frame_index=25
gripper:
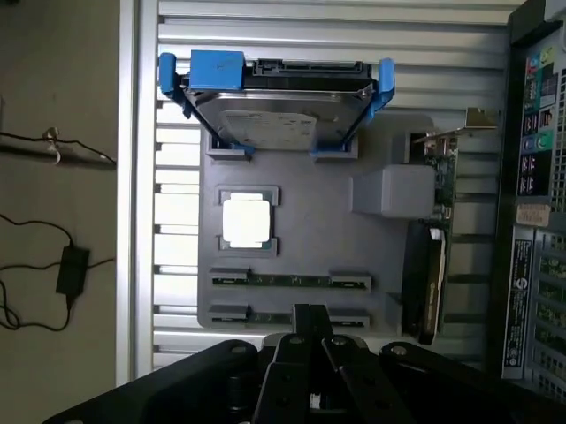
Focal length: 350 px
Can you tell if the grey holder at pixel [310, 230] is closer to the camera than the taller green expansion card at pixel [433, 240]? no
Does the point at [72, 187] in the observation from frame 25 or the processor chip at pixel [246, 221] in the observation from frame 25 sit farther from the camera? the point at [72, 187] in the observation from frame 25
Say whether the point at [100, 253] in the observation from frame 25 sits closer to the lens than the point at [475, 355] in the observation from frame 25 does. no
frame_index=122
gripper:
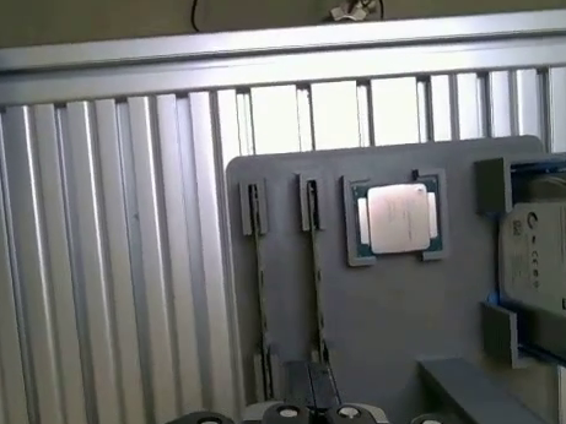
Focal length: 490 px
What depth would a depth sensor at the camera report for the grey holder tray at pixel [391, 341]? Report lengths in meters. 0.318 metres
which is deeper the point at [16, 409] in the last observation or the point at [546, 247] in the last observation the point at [16, 409] in the last observation
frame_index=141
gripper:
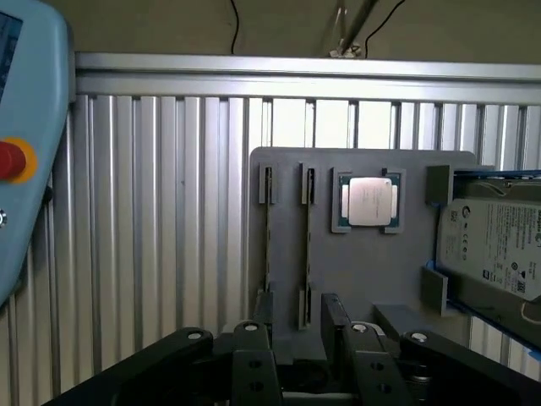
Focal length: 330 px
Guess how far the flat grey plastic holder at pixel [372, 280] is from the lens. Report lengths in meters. 0.309 metres
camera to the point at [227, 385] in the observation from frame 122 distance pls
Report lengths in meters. 0.320 metres
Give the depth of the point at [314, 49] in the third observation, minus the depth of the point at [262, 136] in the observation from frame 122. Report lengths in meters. 0.807 metres
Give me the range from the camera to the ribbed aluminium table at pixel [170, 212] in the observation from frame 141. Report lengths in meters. 0.310 metres
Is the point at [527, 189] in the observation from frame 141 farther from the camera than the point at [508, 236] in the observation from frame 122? no
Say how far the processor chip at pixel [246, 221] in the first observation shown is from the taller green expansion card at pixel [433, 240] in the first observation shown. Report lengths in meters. 0.155 metres
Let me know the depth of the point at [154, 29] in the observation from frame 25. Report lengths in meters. 0.331 metres
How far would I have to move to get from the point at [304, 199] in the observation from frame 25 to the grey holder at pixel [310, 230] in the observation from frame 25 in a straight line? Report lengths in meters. 0.029 metres
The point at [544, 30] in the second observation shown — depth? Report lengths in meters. 0.327 metres
